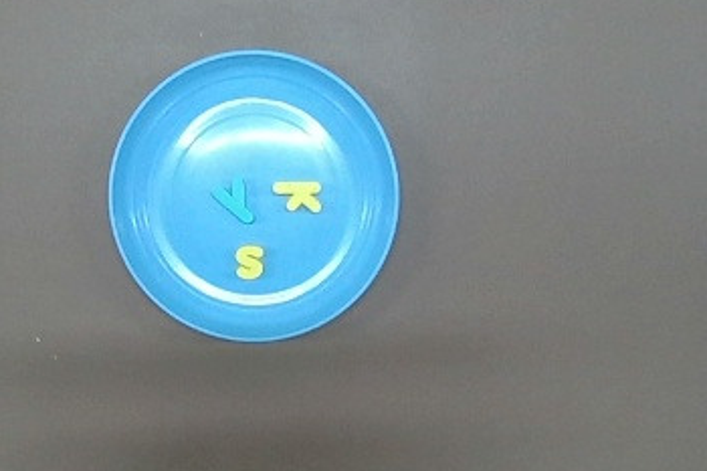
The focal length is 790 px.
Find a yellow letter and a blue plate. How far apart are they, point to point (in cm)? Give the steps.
Yellow letter: pixel (251, 253), depth: about 55.2 cm
Blue plate: pixel (251, 166), depth: about 54.6 cm
Difference across the image: about 6.0 cm
Depth difference = 55.2 - 54.6 = 0.6 cm
Straight-line distance = sqrt(difference across the image^2 + depth difference^2) = sqrt(6.0^2 + 0.6^2) = 6.0 cm
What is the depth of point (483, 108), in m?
0.549
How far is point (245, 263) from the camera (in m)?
0.553
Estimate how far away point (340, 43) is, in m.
0.544
